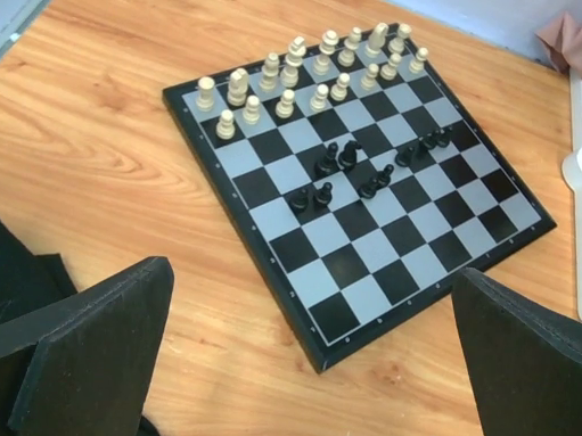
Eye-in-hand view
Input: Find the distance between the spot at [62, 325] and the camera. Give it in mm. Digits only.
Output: 94
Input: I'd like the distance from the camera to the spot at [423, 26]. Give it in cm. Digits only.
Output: 57.7
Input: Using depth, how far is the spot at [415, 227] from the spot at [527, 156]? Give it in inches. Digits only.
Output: 7.4
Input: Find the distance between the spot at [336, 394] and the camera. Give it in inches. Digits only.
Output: 14.7
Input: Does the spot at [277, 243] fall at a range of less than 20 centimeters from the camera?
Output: nope
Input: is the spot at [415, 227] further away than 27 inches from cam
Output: nope
